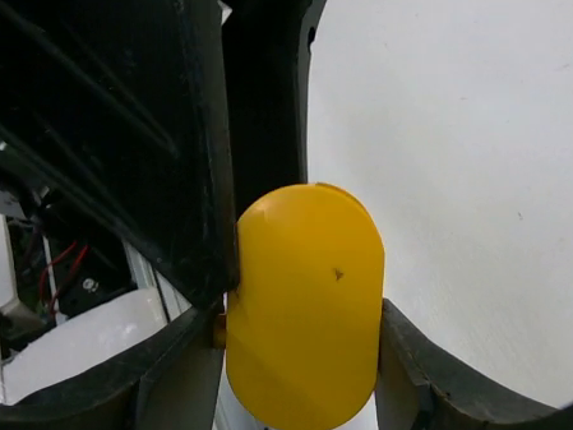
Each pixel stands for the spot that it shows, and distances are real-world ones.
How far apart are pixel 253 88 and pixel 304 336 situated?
0.292ft

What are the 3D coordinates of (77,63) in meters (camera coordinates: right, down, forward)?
(-0.048, -0.035, 0.119)

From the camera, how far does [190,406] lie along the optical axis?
0.11 metres

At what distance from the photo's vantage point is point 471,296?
0.38 metres

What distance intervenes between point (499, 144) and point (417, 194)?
9.1 centimetres

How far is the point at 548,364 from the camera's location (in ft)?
1.11

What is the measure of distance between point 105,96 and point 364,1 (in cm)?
55.2

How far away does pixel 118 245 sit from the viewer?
0.47 m

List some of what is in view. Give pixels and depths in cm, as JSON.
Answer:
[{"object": "yellow lego", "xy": [306, 310], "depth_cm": 12.1}]

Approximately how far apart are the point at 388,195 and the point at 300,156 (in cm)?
29.0

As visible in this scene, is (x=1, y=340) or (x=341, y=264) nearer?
(x=341, y=264)

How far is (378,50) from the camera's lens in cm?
55.3

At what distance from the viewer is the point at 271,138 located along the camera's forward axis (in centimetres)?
17.1

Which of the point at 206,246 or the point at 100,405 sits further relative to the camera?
the point at 206,246

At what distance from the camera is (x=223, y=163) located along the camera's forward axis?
0.381 feet

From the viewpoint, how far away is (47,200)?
42.2cm

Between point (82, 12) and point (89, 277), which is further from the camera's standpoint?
point (89, 277)

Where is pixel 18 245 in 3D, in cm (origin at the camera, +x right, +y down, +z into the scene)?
(-26.6, 3.1, 51.0)
